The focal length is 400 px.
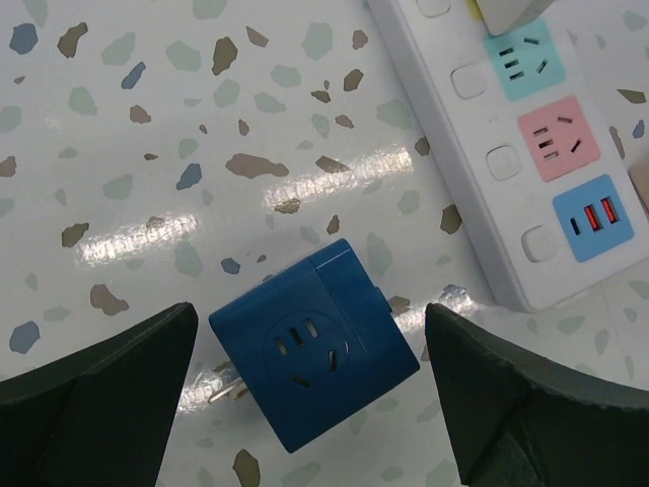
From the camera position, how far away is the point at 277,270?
0.658 feet

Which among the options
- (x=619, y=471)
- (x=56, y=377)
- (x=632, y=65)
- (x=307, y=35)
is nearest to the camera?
(x=619, y=471)

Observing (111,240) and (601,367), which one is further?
(601,367)

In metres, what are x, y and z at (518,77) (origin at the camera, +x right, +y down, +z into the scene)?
(0.090, -0.081, 0.187)

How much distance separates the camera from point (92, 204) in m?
0.192

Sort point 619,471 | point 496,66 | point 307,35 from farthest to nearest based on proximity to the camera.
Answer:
point 307,35 > point 496,66 > point 619,471

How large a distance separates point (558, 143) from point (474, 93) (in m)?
0.048

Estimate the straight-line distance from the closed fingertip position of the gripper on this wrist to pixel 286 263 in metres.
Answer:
0.057

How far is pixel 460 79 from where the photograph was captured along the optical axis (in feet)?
0.603

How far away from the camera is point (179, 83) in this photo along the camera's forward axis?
0.652 feet

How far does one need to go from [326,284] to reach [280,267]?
6.2cm

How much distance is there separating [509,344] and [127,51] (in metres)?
0.215

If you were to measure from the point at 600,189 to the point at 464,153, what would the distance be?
7.0 cm

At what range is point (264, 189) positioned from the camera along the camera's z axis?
0.661ft

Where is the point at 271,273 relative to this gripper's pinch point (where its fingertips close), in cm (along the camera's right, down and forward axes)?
(-2.2, -1.1, 5.2)

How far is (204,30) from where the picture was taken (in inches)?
7.92

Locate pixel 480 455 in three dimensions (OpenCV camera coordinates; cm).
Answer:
(3.6, 5.1, 9.6)

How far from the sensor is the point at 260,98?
7.99 inches

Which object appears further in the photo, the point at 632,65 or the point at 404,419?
the point at 632,65

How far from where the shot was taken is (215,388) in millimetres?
195

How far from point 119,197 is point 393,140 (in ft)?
0.467

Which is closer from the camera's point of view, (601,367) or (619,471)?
(619,471)

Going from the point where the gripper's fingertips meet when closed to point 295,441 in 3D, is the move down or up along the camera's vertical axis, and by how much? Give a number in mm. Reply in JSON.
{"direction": "down", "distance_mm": 46}

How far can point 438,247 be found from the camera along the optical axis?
210 mm

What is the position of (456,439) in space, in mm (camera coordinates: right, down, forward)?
(36, 55, 113)

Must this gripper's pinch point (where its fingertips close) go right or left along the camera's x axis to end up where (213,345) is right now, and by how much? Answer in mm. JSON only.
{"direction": "left", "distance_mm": 50}

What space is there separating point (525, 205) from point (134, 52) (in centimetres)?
20.7
